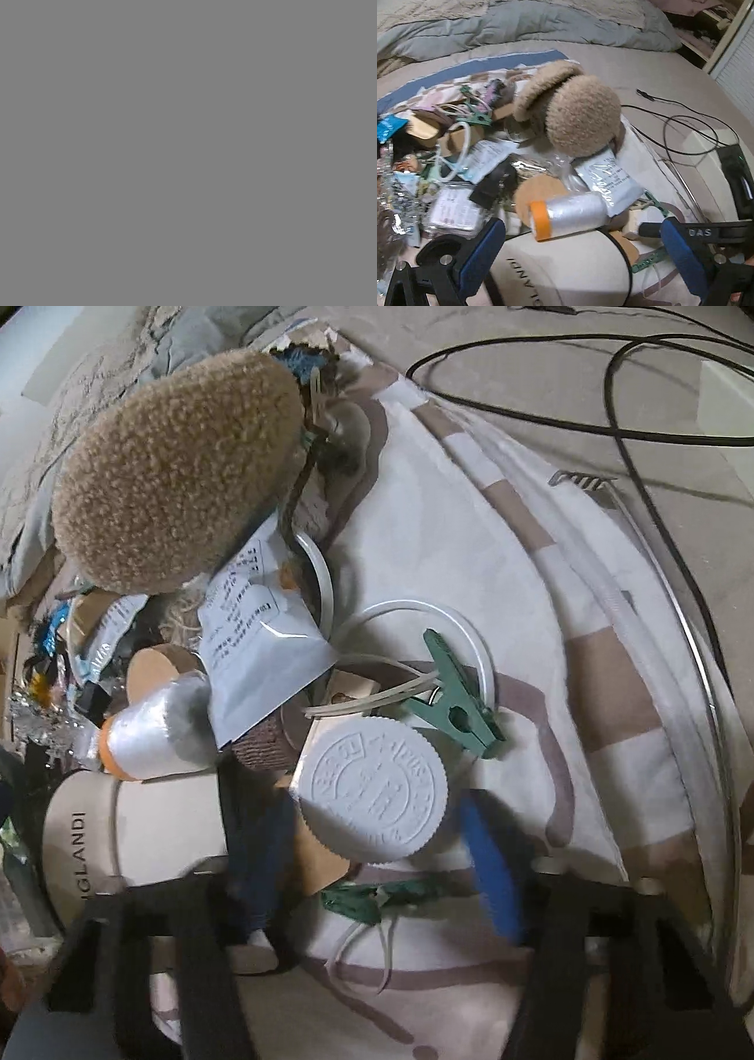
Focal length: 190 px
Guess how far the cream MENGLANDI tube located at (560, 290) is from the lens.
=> 136 millimeters
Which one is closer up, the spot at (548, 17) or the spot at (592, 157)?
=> the spot at (592, 157)
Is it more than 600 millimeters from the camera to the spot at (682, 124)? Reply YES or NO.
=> NO
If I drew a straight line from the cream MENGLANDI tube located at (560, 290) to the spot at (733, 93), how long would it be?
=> 1049 millimeters
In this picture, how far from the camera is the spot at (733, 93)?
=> 623 millimeters
